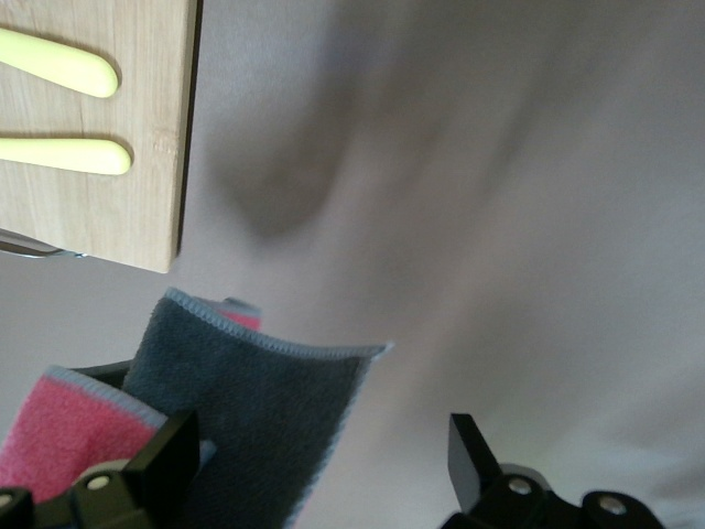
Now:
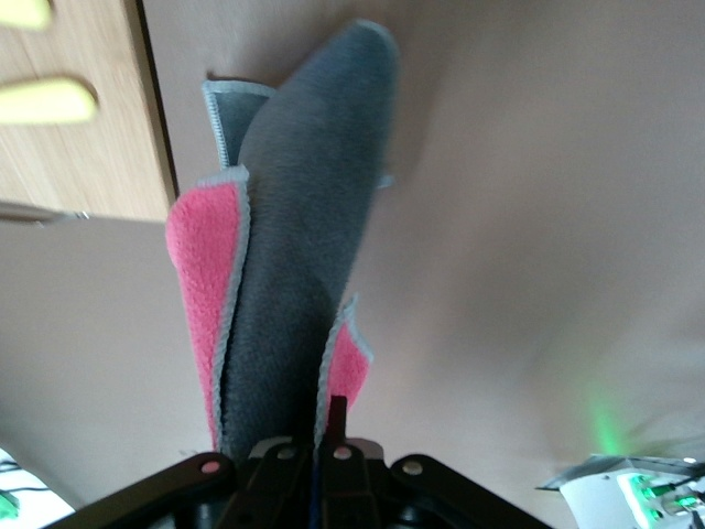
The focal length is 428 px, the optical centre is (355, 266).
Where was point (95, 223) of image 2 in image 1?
[89, 262]
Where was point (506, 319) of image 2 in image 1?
[459, 403]
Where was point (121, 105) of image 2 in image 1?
[153, 168]
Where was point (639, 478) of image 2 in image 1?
out of view
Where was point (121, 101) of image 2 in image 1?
[154, 166]
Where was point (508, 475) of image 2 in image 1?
out of view
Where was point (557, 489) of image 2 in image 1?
out of view
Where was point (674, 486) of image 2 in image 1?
out of view
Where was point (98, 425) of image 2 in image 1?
hidden
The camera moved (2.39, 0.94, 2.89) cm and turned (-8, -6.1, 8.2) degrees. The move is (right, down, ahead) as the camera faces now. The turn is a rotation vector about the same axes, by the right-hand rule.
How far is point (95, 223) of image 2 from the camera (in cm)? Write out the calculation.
Same point in image 1: (89, 262)
Lens distortion: small
Without the rotation = (89, 262) rotated by (8, 6.1, -8.2) degrees = (145, 237)
Shift in x = 145 - 95 = 50 px
Pixels from centre = 145 - 355 = -210 px
Depth = (focal length * move right - pixels from centre * move ahead) / shift = (428 * 2.39 - (-210) * 2.89) / 50 = (1022.92 - (-606.9)) / 50 = 1629.82 / 50 = 32.6 cm
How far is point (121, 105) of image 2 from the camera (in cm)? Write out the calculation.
Same point in image 1: (153, 168)
Lens distortion: small
Without the rotation = (153, 168) rotated by (8, 6.1, -8.2) degrees = (184, 136)
Shift in x = 184 - 121 = 63 px
Pixels from centre = 184 - 355 = -171 px
Depth = (focal length * move right - pixels from centre * move ahead) / shift = (428 * 2.39 - (-171) * 2.89) / 63 = (1022.92 - (-494.19)) / 63 = 1517.11 / 63 = 24.1 cm
